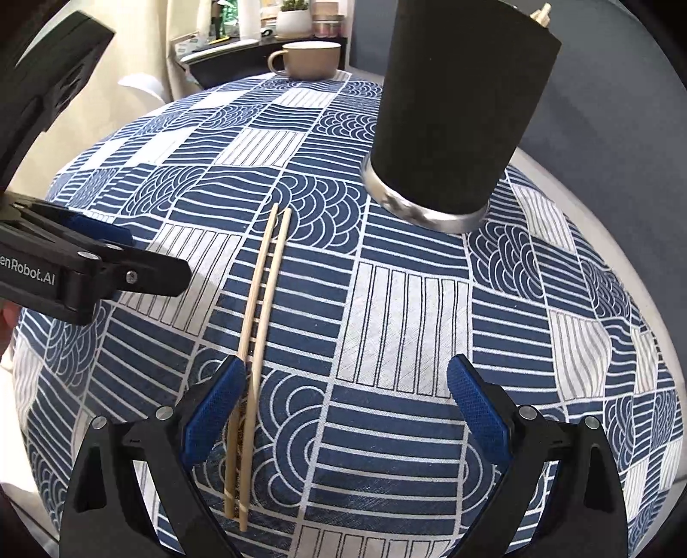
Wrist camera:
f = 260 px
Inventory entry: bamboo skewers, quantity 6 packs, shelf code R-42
Can you tell me which is farther away, the point at 262,228 or the chopsticks near 258,339? Answer: The point at 262,228.
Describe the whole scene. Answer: Two thin wooden sticks lie side by side on a blue and white patterned cloth, with a tall black container behind them and a brownish mug farther back. Black gripper fingers with blue pads reach in from the bottom, and part of another black gripper shows at the left. A plant and assorted items sit in the background.
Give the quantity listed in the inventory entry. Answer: 6 packs
Please tell me the depth of the point at 421,332 as seen from the camera. Use centimetres. Round it. Answer: 14 centimetres.
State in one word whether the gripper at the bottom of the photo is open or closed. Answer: Open
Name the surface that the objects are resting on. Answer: A table with a patterned blue and white cloth
am i right that the point at 352,231 is further from camera than the point at 326,171 Answer: No.
For this image, determine the depth of the black holder cup near 455,112. Use centimetres. Round it. Answer: 11 centimetres.
